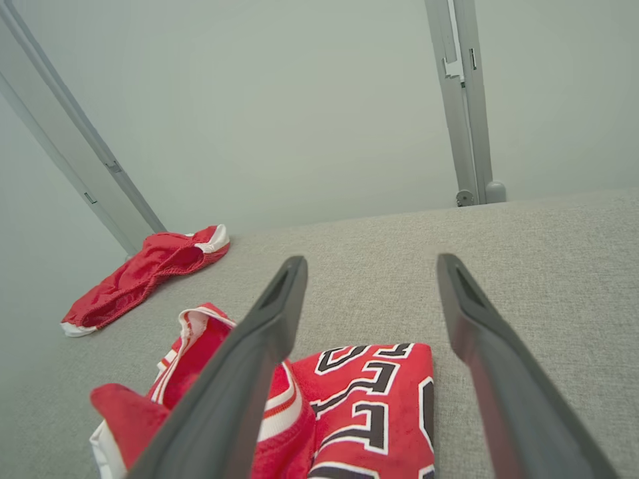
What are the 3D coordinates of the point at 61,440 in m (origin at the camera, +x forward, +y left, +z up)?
(0.318, 0.237, -0.186)

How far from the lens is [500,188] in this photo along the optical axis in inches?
23.48

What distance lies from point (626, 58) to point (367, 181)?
18.38 inches

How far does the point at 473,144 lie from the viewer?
575 mm

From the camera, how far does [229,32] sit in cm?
61.5

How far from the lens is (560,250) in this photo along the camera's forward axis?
0.848ft

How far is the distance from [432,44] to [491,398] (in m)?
0.573

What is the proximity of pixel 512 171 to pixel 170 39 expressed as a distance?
71.4 cm

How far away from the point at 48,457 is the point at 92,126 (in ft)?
2.791

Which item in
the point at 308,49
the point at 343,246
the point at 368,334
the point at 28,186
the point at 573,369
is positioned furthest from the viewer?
the point at 28,186

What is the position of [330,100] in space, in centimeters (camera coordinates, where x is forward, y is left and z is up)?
(62.1, -2.1, 26.5)

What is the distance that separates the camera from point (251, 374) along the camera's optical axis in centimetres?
7.2

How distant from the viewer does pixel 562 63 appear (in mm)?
432

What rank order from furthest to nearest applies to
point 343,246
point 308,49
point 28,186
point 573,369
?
1. point 28,186
2. point 308,49
3. point 343,246
4. point 573,369

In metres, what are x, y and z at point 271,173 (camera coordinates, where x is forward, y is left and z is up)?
(0.789, 0.112, 0.154)

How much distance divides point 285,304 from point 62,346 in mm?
524

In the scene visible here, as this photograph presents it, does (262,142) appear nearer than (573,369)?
No

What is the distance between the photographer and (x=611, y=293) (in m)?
0.208

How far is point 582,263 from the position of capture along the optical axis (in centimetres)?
23.8

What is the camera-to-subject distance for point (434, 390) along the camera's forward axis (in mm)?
208

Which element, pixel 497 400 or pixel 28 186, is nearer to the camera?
pixel 497 400

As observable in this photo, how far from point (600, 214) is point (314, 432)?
0.313 meters
